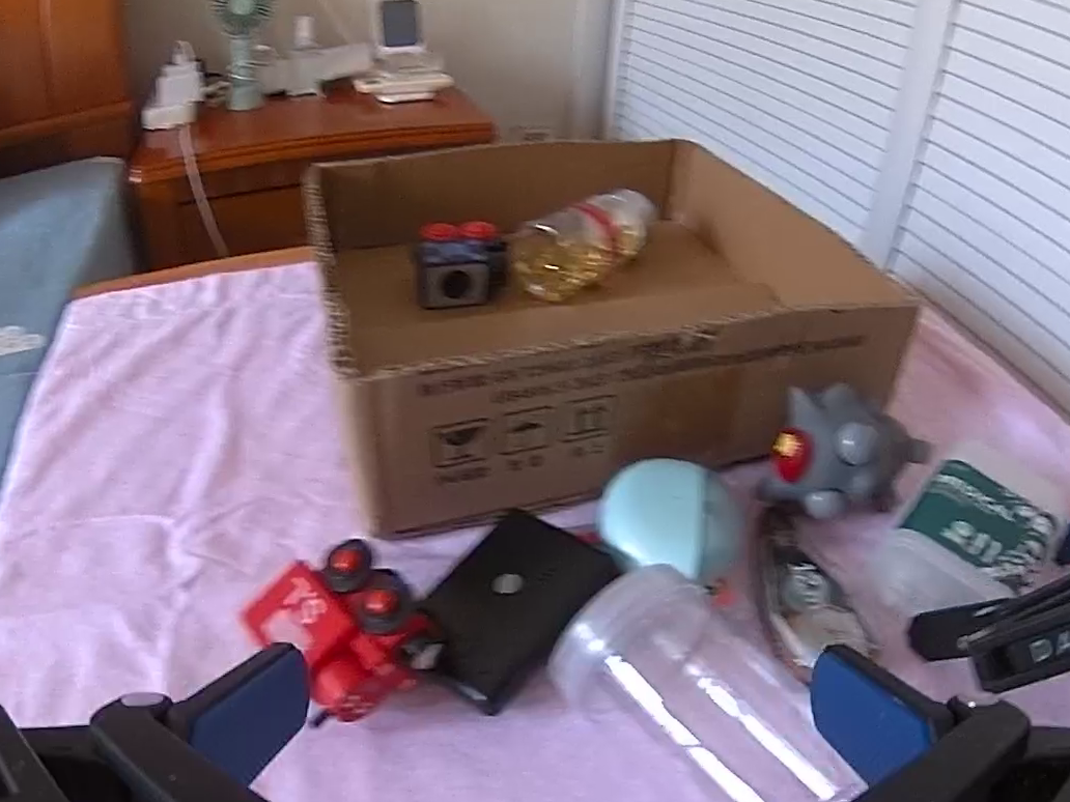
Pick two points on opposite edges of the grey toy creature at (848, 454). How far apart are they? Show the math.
Physical size: about 4.9 cm
Endpoints: (829, 518), (865, 401)
Size in pixels = sqrt((865 - 829)^2 + (518 - 401)^2) = 122 px
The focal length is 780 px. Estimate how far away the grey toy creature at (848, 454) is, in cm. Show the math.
Depth = focal length * physical size / size in pixels = 780 * 4.9 / 122 = 31.3 cm
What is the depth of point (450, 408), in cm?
26.0
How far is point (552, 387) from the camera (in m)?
0.27
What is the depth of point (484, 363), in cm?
25.3
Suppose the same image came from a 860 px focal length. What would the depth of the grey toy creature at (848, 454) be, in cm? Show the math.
Depth = focal length * physical size / size in pixels = 860 * 4.9 / 122 = 34.5 cm
